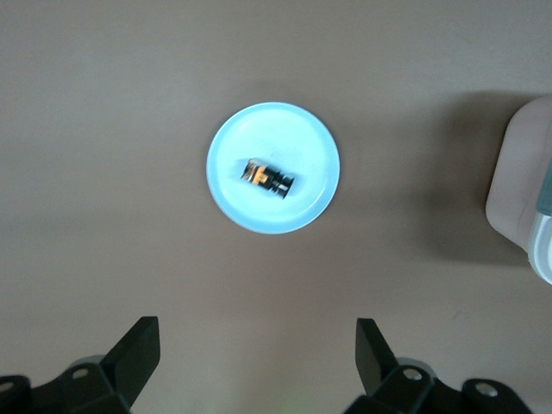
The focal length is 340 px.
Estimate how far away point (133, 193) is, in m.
0.499
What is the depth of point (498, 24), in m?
0.434
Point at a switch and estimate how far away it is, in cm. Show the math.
Pixel: (268, 178)
Opposite edges: (246, 168), (289, 189)
Apparent size = √((289 - 246)² + (189 - 168)²) = 48 px
True size ≈ 6.6 cm
Distance = focal length × true size / apparent size = 340 × 6.6 / 48 = 46.8 cm
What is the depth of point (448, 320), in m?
0.563
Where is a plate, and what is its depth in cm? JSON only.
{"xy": [225, 143], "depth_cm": 46.9}
